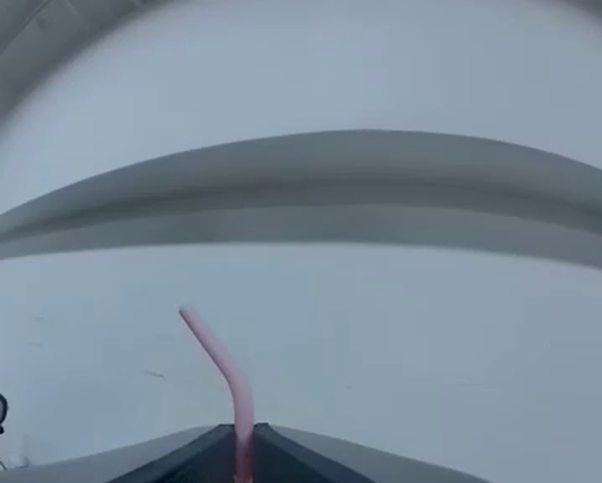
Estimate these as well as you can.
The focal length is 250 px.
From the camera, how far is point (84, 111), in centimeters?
73.1
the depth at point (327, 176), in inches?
23.7
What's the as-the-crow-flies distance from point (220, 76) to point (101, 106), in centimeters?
49.6
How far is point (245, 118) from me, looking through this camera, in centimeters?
52.1
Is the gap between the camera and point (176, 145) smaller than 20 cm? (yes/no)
No.
